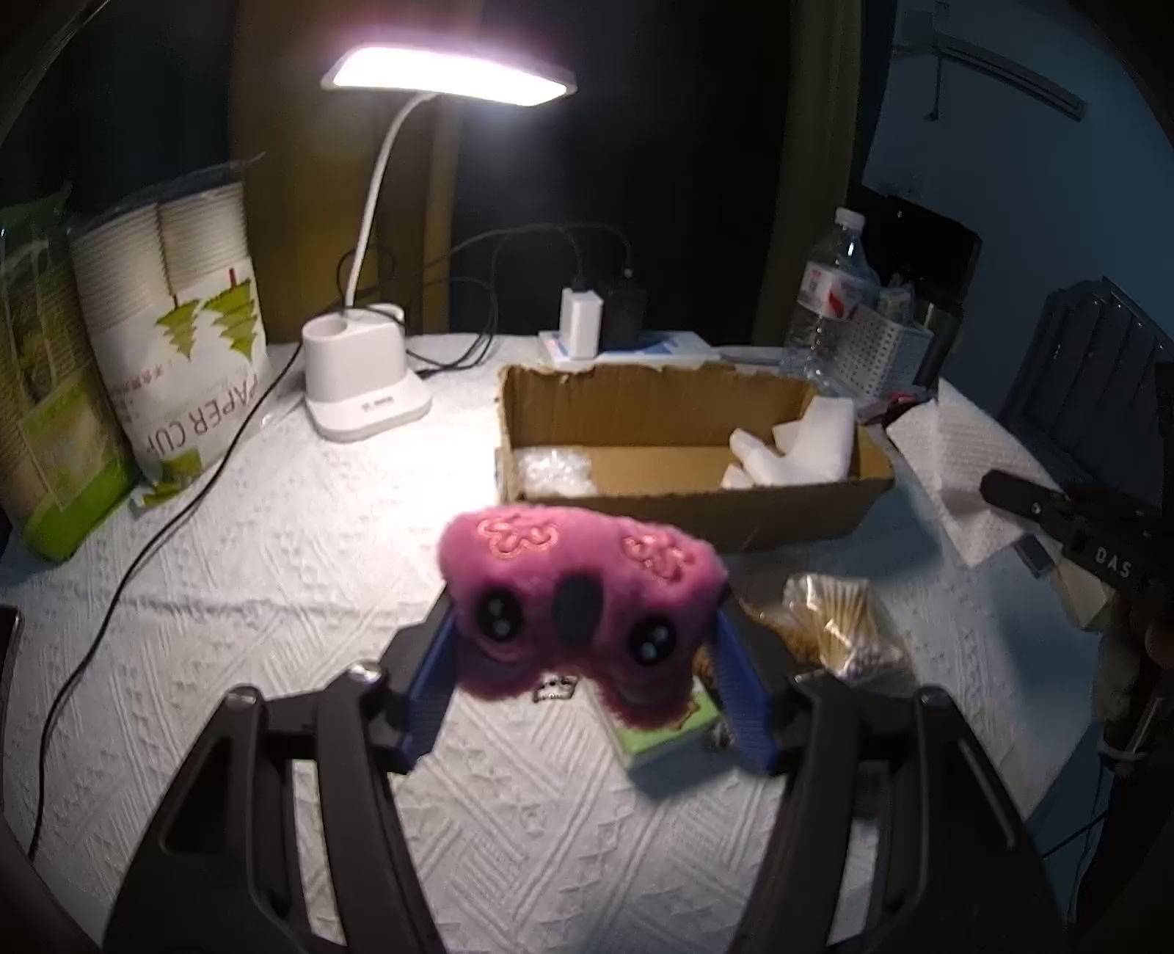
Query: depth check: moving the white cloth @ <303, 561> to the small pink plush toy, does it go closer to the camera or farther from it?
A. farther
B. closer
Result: B. closer
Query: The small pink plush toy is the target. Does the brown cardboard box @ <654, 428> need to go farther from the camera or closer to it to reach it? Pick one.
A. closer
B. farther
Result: A. closer
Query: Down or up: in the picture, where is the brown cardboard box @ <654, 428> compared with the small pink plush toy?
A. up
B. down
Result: A. up
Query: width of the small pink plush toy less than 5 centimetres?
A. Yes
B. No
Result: A. Yes
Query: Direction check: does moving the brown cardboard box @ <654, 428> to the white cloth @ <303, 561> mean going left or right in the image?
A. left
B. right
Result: A. left
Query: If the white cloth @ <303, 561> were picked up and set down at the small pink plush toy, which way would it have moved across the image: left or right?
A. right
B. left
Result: A. right
